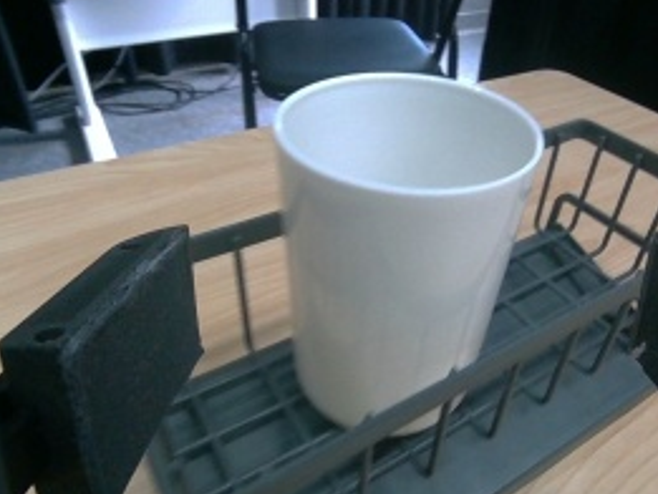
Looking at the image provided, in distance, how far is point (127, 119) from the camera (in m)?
1.775

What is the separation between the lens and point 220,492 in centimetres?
18.7

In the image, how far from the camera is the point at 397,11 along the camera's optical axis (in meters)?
2.151

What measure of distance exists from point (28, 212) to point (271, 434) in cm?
26.4

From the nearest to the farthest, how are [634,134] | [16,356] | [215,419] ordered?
[16,356]
[215,419]
[634,134]

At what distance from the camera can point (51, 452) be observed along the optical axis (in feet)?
0.226

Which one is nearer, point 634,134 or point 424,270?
point 424,270

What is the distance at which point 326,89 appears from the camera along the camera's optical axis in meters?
0.173

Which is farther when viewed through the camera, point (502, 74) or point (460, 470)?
point (502, 74)

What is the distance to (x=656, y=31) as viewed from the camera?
4.038 feet

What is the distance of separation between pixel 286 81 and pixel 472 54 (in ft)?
4.976

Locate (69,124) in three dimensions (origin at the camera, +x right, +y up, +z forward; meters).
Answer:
(-0.810, 0.384, 1.752)

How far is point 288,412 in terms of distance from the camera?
206 millimetres

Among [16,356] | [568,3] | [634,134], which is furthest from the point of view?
[568,3]

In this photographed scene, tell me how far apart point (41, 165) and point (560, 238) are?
1.598 meters

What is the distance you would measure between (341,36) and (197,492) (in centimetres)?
111.1

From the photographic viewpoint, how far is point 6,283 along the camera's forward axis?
1.049 feet

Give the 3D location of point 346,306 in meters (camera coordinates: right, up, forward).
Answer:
(0.005, -0.016, 0.151)

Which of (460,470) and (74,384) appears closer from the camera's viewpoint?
(74,384)

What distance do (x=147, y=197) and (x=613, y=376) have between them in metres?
0.311

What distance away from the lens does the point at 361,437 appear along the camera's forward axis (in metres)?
0.138

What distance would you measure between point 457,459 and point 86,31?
5.629 feet

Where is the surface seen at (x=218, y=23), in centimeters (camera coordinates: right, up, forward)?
(-34.6, 70.3, 172.9)
